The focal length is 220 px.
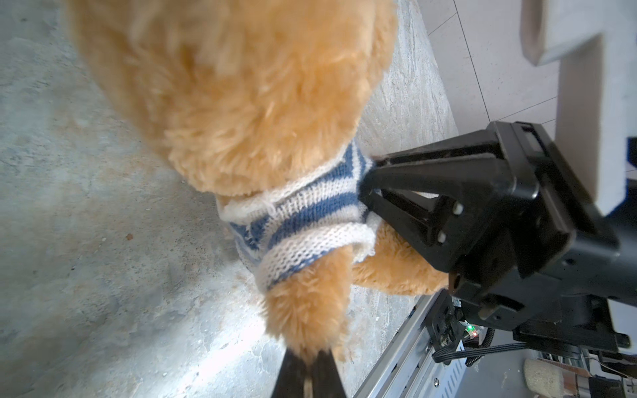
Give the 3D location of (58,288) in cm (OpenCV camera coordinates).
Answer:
(-13.5, 3.9, 11.9)

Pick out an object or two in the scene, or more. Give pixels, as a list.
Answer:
- sleeve [310, 248]

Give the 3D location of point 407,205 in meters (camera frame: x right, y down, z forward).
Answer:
(0.066, -0.003, 0.148)

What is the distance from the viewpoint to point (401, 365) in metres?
0.273

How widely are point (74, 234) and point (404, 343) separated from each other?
33.2cm

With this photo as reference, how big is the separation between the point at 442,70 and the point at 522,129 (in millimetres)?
516

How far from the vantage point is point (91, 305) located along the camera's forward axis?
126 mm

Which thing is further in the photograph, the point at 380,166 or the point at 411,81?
the point at 411,81

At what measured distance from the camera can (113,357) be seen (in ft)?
0.420

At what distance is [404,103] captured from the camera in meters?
0.381

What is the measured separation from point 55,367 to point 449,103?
715 mm

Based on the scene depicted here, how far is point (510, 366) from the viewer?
469 mm

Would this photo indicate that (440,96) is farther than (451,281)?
Yes

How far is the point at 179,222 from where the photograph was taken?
158mm

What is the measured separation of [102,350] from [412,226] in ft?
0.637

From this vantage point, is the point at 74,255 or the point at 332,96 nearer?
the point at 332,96

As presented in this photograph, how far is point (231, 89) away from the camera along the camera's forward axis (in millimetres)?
55

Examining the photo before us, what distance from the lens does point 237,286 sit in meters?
0.174
